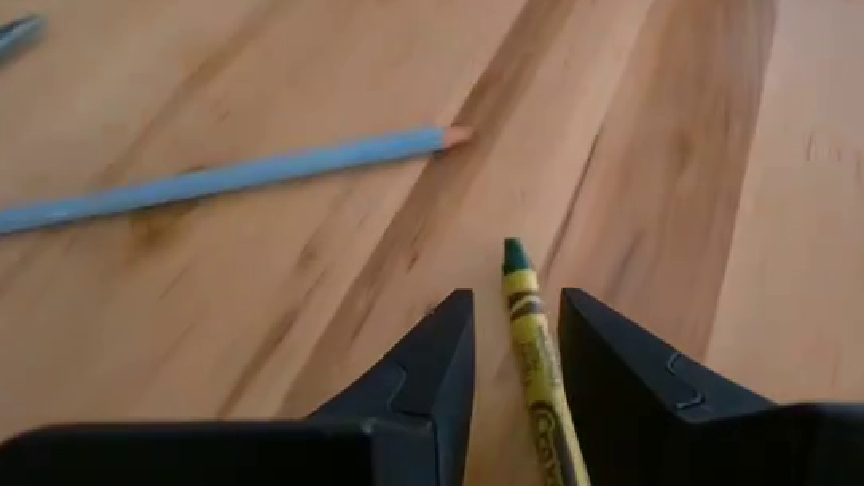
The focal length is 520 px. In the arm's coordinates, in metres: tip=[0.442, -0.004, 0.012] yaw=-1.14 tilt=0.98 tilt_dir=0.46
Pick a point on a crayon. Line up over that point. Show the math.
Crayon: at (534, 370)
Where the gripper would land: (515, 339)
Offset right in the image ≈ 0.004 m
Offset up in the image ≈ -0.007 m
Image right, in the arm's axes = (cos(yaw), sin(yaw)) = (cos(-1.14), sin(-1.14)) = (0.418, -0.909)
Image up, in the arm's axes = (-sin(yaw), cos(yaw)) = (0.909, 0.418)
Move = offset right × image right + offset up × image up = 0.004 × (0.418, -0.909) + (-0.007) × (0.909, 0.418) = (-0.005, -0.007) m
New position = tip + move = (0.442, -0.004) + (-0.005, -0.007) = (0.437, -0.011) m
Distance to move = √((-0.005)² + (-0.007)²) = 0.009 m
Lined up before the move (within 0.02 m)? 0.009 < 0.02, so yes
